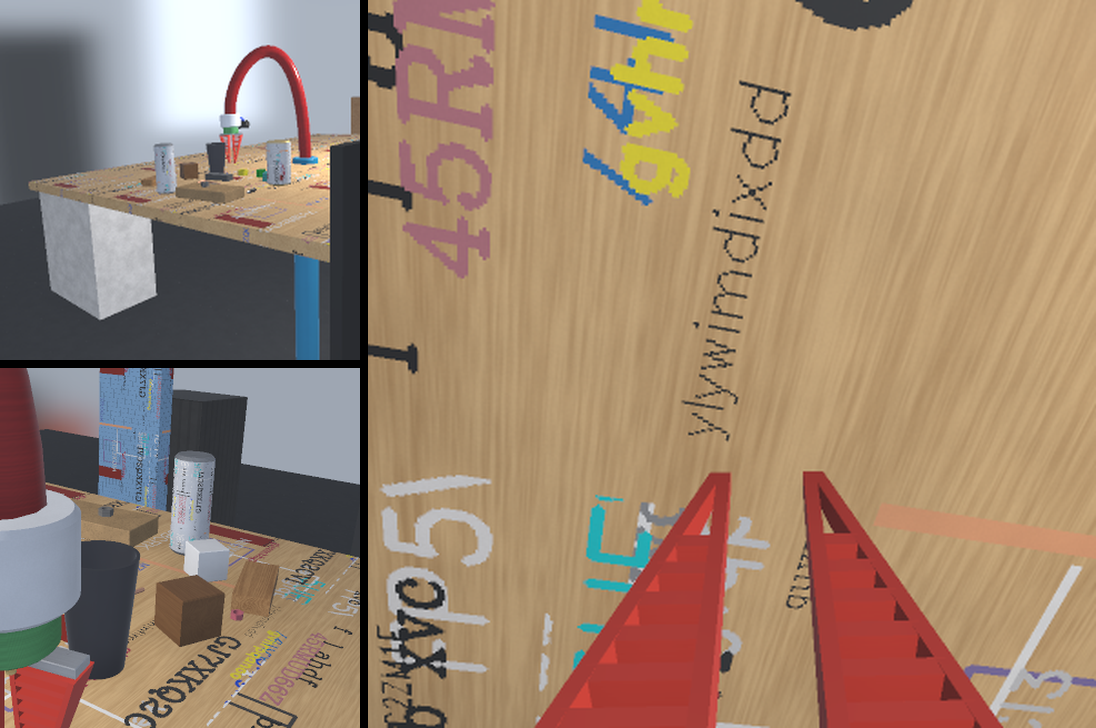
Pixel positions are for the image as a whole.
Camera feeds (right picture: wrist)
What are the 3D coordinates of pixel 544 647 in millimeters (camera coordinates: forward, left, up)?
(201, 55, -84)

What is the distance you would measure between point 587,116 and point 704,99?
0.023m

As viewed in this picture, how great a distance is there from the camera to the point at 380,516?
0.178 m

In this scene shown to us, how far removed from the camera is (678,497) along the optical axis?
17.3cm

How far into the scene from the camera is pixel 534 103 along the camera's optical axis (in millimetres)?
129

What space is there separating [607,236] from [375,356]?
0.061 m

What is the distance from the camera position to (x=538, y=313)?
150mm

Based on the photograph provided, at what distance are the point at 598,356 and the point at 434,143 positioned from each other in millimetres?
53

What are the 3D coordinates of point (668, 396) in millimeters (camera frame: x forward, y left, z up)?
(159, 15, -8)

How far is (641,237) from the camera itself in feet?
0.463

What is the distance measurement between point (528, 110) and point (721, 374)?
67 millimetres

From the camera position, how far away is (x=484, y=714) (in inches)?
8.50

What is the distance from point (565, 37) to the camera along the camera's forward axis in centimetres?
12.4

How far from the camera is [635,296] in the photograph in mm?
147

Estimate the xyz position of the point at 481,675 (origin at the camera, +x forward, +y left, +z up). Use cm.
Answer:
(20.7, 7.5, -9.5)

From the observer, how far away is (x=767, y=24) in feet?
0.398
